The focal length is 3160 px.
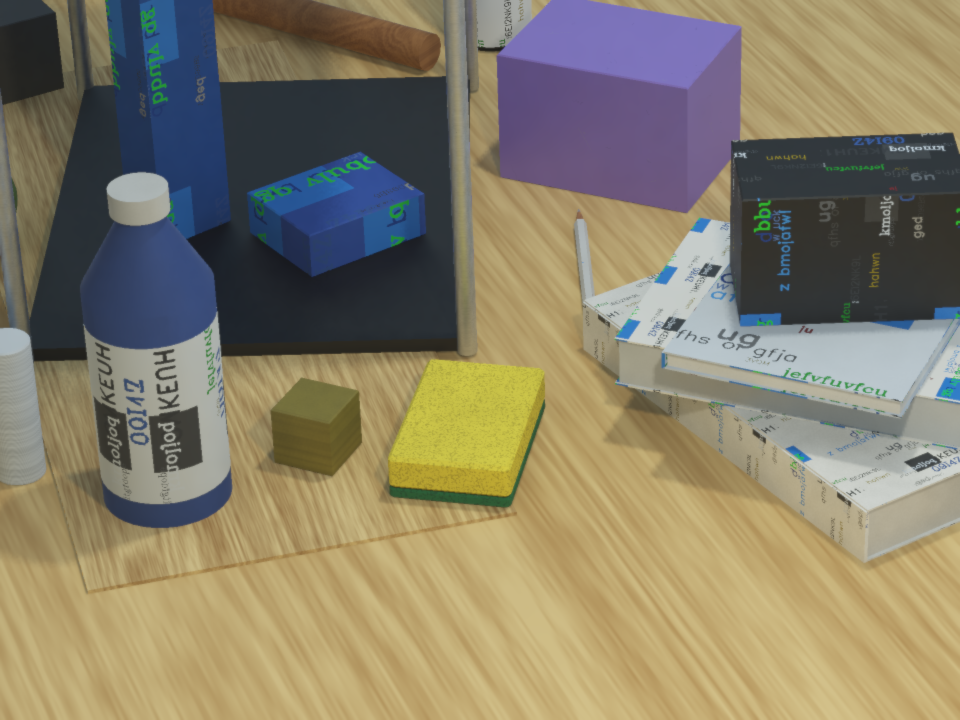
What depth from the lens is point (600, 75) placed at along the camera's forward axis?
1.85 meters

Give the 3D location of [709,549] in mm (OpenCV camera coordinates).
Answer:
(115, 95, 1587)

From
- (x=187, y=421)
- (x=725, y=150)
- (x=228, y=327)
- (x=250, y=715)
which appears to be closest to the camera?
(x=250, y=715)

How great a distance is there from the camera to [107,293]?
61.13 inches

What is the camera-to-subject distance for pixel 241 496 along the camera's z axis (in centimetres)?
163.7

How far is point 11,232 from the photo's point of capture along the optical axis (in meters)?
1.71

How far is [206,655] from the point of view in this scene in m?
1.53

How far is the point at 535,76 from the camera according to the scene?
1875mm

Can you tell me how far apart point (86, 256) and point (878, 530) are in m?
0.52

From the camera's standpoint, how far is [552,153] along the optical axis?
1898 mm

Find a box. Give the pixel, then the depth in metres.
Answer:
(845, 229), 1.603 metres

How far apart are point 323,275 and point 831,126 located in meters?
0.36

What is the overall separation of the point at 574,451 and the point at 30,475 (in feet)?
0.94

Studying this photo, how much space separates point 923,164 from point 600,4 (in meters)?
0.37

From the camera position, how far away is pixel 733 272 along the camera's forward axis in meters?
1.66

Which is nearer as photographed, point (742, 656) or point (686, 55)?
point (742, 656)

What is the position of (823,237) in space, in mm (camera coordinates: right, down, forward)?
(174, -62, 1605)

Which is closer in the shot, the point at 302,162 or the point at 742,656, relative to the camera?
the point at 742,656
